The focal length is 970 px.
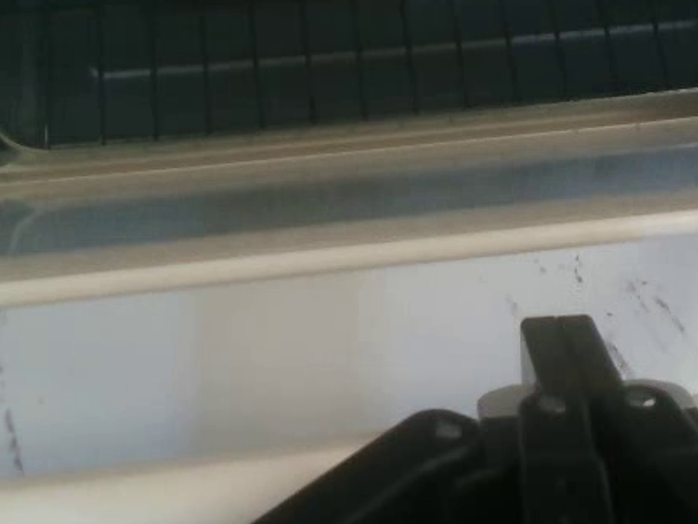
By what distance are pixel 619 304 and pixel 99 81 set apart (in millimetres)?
269

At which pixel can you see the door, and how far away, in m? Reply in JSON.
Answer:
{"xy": [272, 340], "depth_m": 0.456}

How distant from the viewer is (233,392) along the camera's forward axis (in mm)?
449

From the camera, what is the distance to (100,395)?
45.1 cm

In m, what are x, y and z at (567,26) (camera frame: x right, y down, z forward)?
(0.109, -0.118, 0.481)

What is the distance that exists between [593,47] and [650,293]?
125 mm

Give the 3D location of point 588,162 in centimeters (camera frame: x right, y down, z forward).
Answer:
(11.5, -4.7, 46.1)

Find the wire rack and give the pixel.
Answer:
(401, 2)

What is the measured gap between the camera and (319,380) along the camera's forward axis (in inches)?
17.69

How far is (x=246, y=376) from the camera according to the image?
45.1 cm

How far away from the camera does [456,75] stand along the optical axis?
47.7 centimetres

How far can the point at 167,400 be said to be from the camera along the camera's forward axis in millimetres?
449

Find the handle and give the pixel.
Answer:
(110, 510)

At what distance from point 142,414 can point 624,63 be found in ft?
0.932

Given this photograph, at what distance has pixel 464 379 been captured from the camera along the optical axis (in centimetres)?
44.7

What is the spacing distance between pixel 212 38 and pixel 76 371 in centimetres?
17.1

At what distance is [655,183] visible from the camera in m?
0.456
